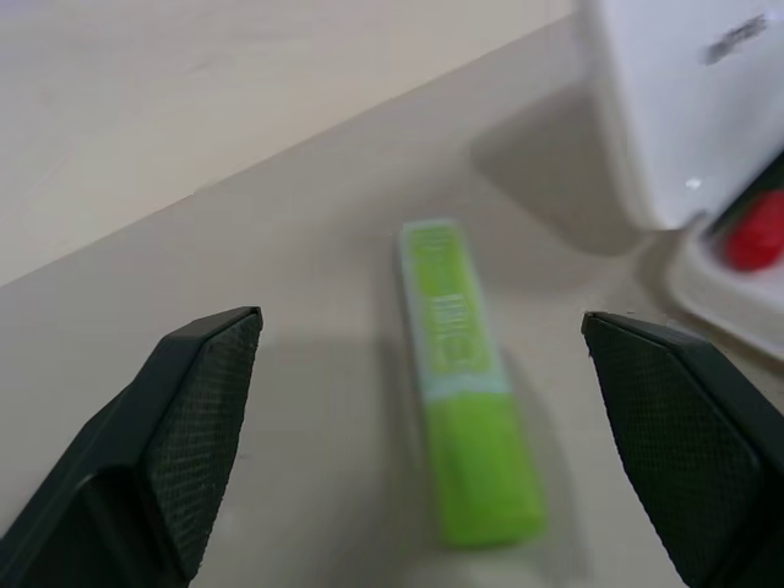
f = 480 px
Estimate the green marker located at (488, 490)'s real width, not how big it looks in the image. In mm, please. A rough figure will do. Tell me briefly.
Close to 22 mm.

So how far away from us is the lid located at (690, 67) in this picture? In mm, please. A rough figure will do. Tell me briefly.
Around 155 mm.

